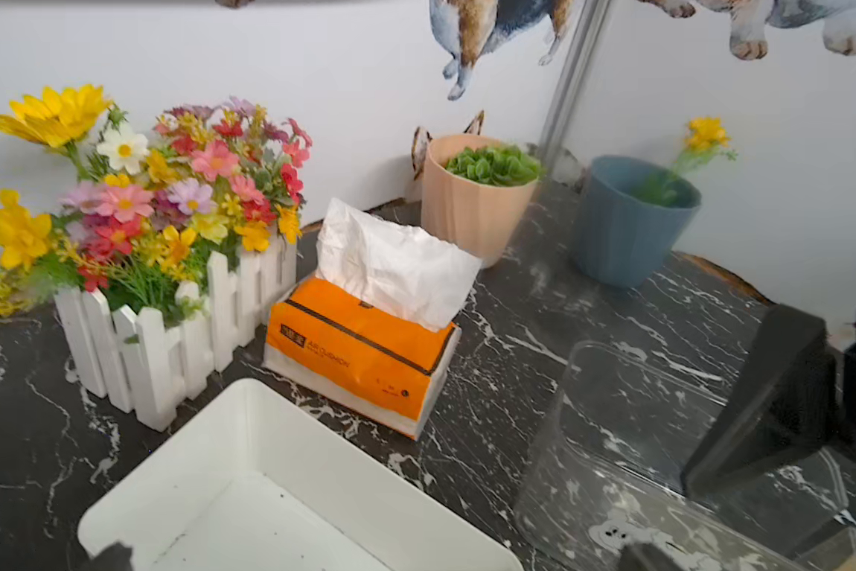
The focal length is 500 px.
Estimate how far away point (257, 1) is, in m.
0.495
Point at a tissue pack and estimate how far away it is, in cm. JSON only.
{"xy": [342, 346], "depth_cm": 41.9}
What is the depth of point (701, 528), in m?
0.300
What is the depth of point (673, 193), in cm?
63.8
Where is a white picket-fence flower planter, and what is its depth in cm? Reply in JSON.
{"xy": [148, 371], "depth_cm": 36.6}
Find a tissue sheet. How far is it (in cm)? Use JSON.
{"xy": [406, 272], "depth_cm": 43.1}
